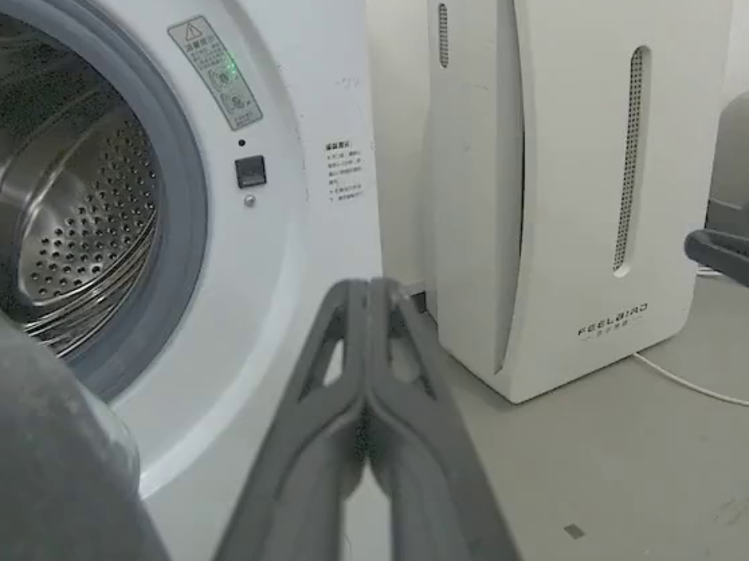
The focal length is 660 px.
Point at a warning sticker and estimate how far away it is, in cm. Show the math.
Position in the image: (192, 32)
Opposite edges: (185, 21), (251, 122)
Apparent size = sqrt((251 - 185)^2 + (122 - 21)^2) = 121 px
Physical size ≈ 7.9 cm
Distance = focal length * physical size / apparent size = 660 * 7.9 / 121 = 43.1 cm
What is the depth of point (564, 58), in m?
0.765
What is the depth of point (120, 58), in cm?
41.3
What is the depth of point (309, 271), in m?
0.513
